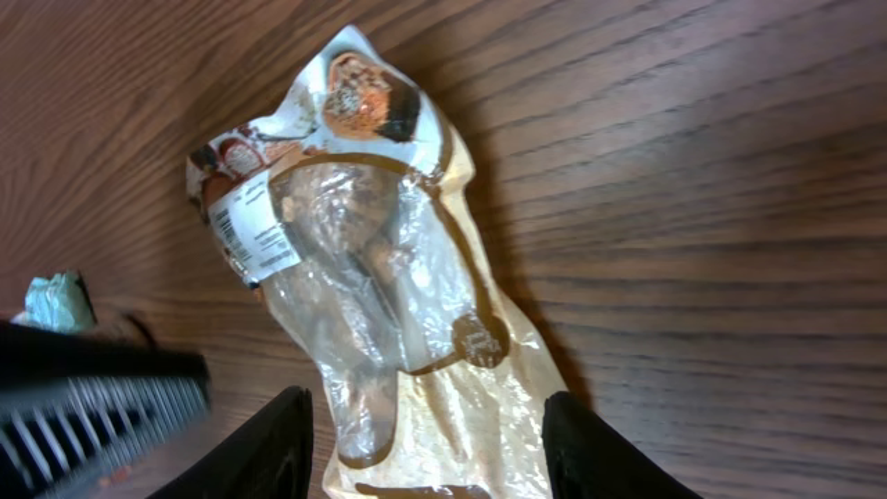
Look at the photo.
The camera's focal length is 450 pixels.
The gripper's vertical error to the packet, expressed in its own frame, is 2.5 centimeters up.
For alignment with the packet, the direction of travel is left.
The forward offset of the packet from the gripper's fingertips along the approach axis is 8.4 centimeters.
